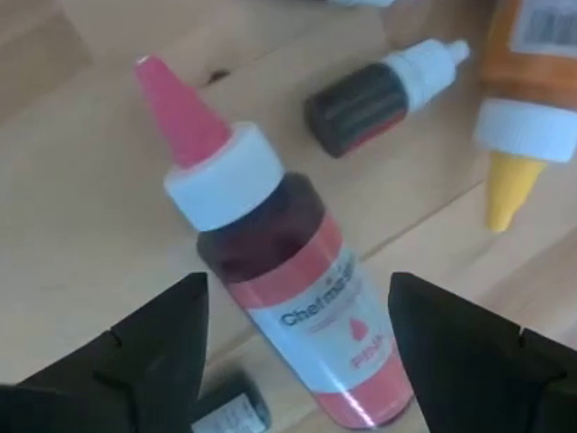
1. Judging by the image, how wide do you think the pink cap at pixel (195,130) is?
approx. 1.2 cm
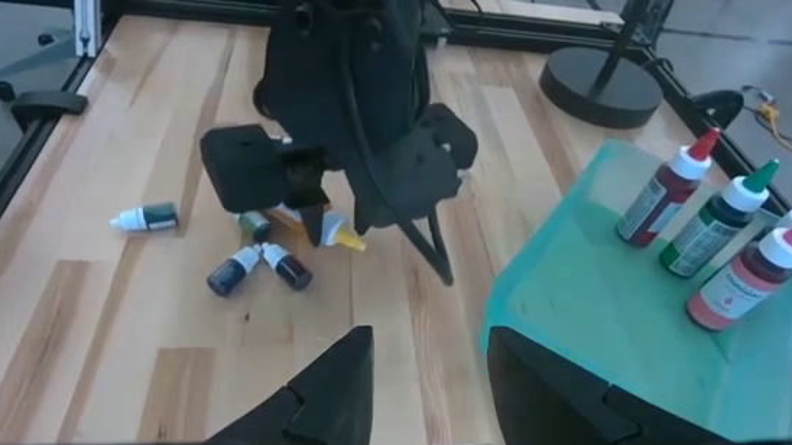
2. Judging by the image, how wide do you think the small red bottle at pixel (672,182) is?
approx. 3.3 cm
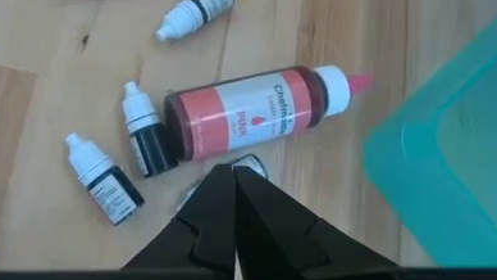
3. Judging by the image, how wide do you think the red food-coloring bottle at pixel (229,114) is?
approx. 3.3 cm
